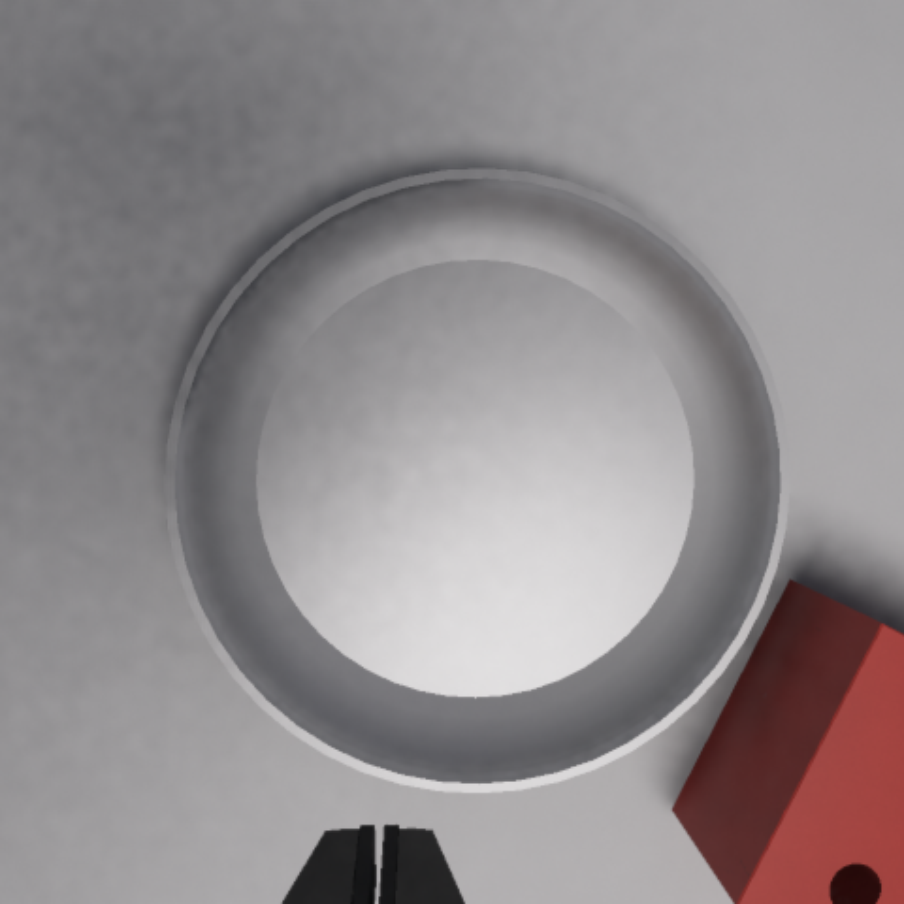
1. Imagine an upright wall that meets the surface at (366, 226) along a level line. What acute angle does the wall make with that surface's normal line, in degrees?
39
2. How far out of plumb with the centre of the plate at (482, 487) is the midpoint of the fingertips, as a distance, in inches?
1.4
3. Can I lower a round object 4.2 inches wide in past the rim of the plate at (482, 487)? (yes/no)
yes
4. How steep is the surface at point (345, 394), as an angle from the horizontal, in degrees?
0
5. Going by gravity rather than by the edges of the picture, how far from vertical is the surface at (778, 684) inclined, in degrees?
0
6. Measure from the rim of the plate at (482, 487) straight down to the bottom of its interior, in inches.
0.7
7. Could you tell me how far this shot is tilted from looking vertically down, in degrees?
5
